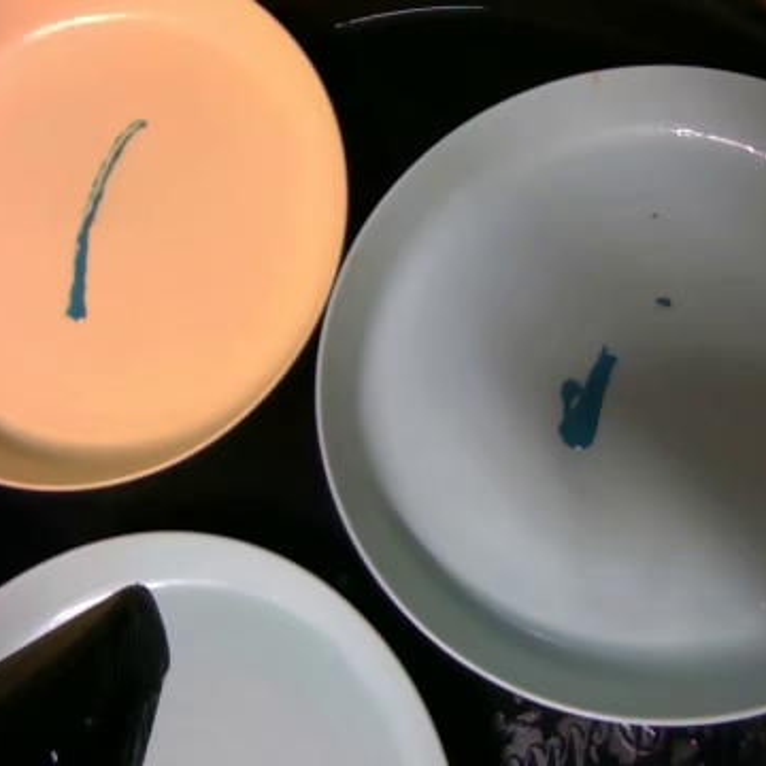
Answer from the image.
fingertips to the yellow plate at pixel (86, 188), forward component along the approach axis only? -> ~180 mm
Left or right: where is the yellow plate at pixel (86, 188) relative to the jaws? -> left
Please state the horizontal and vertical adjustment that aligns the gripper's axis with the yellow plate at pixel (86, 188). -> left by 136 mm, up by 31 mm
